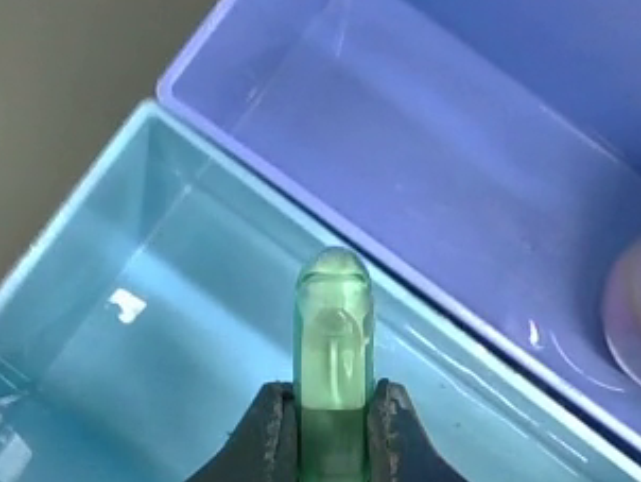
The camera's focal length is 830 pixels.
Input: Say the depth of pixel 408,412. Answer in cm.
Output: 12.6
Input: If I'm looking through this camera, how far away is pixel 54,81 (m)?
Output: 0.221
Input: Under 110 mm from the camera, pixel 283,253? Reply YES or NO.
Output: NO
